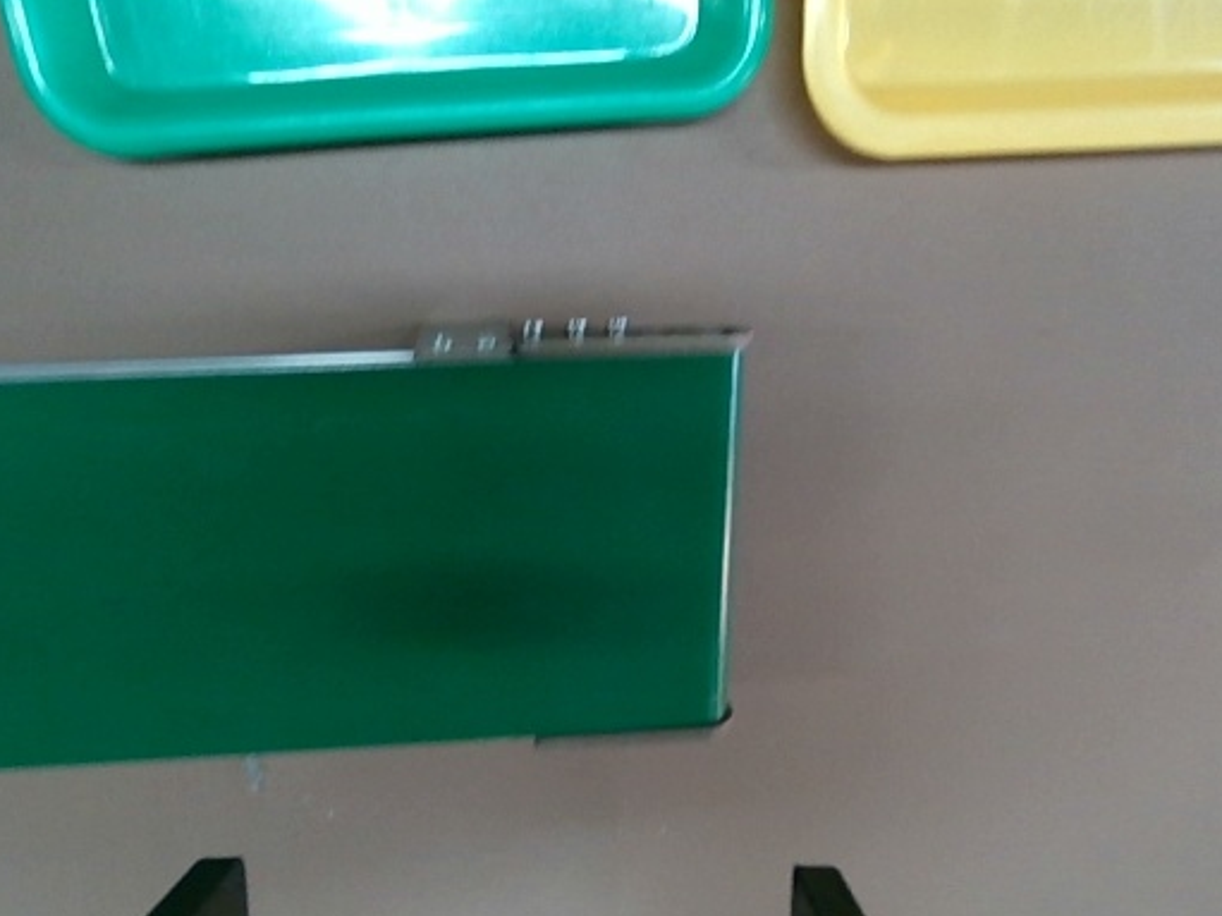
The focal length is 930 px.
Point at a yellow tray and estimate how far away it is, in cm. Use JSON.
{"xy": [926, 63], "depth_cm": 34.6}
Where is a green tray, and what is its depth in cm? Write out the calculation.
Position in the image: (144, 63)
Edge pixels: (17, 65), (756, 65)
Span in the image = 756 - 17 = 739 px
True span: about 24.6 cm
Depth = focal length * true span / span in the image = 930 * 24.6 / 739 = 31.0 cm
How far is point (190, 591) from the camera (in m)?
0.33
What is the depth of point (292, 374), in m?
0.30
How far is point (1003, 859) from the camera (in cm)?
50.8
